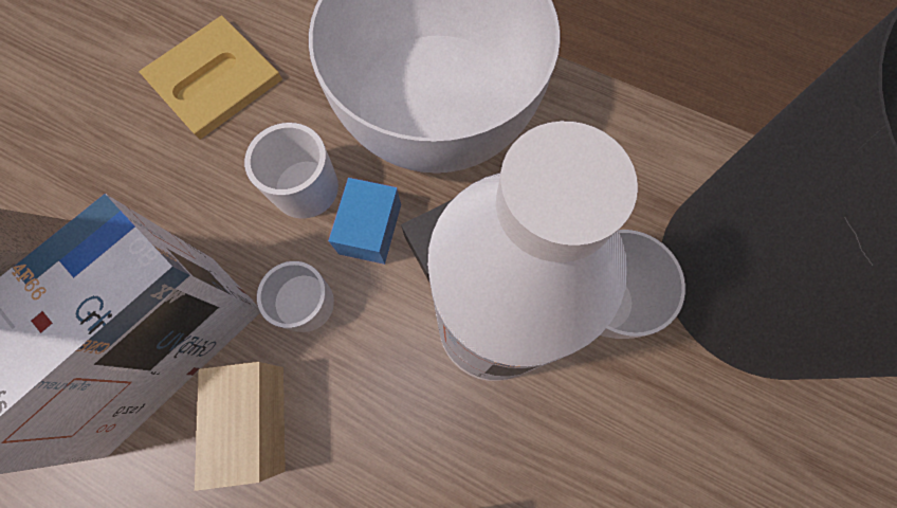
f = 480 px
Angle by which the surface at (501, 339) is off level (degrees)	63
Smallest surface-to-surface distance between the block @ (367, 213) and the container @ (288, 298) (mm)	18
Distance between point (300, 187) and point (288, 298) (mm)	70
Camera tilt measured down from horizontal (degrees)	73
